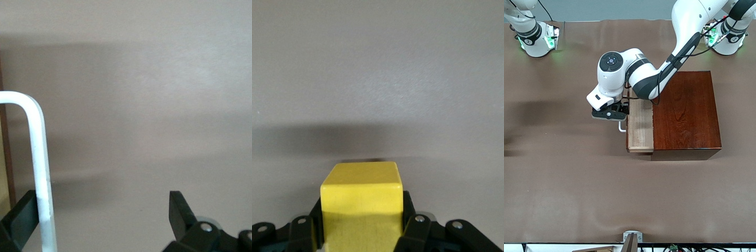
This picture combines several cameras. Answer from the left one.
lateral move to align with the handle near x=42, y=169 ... 0.04 metres left
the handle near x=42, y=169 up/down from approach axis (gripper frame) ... 0.04 metres up
